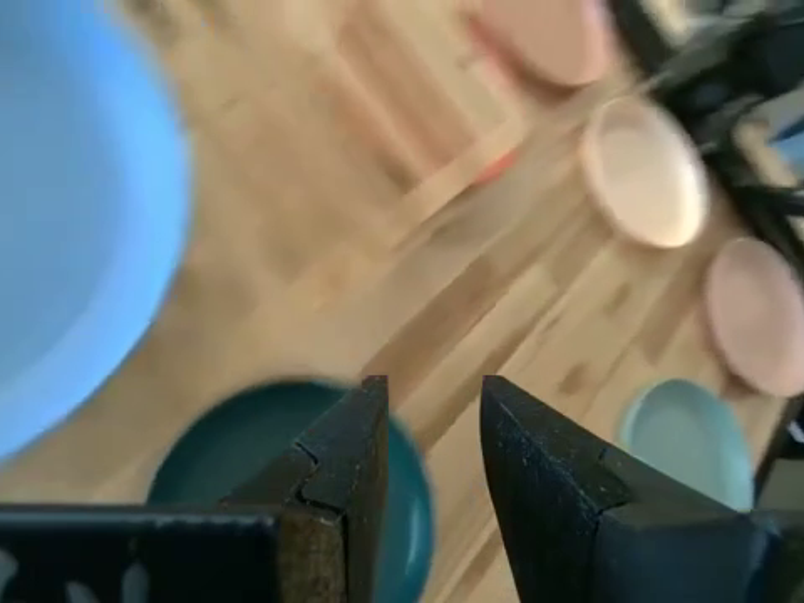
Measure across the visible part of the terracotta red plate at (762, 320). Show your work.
True span ≈ 20.8 cm
Opposite edges: (741, 238), (781, 396)
Span in the image = sqrt((781 - 741)^2 + (396 - 238)^2) = 163 px
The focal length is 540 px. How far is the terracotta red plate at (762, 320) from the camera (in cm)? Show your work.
Distance from the camera = focal length * true span / span in the image = 540 * 20.8 / 163 = 68.9 cm
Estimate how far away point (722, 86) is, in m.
0.657
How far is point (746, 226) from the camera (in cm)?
73.4
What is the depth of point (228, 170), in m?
0.238
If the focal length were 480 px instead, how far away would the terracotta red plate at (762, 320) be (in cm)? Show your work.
Distance from the camera = focal length * true span / span in the image = 480 * 20.8 / 163 = 61.3 cm
